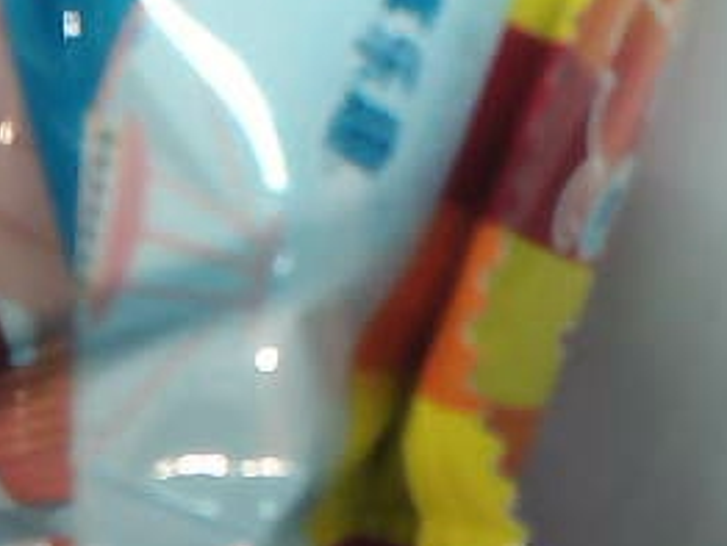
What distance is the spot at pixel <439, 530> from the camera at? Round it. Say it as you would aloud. eight centimetres
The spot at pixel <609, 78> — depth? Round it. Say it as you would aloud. eight centimetres
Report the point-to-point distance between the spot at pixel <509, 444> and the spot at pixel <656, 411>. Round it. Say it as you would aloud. four centimetres
